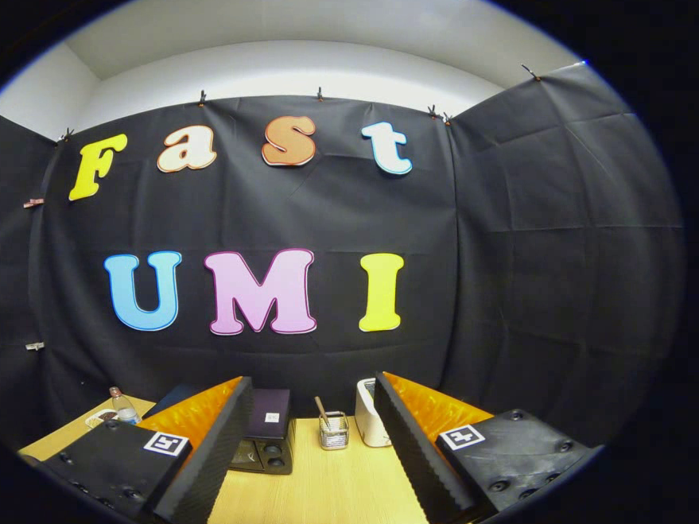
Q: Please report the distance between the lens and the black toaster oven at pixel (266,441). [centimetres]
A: 35.5 centimeters.
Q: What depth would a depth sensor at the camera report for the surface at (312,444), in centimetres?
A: 54.0 centimeters.
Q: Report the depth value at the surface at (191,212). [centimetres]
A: 74.8 centimeters.
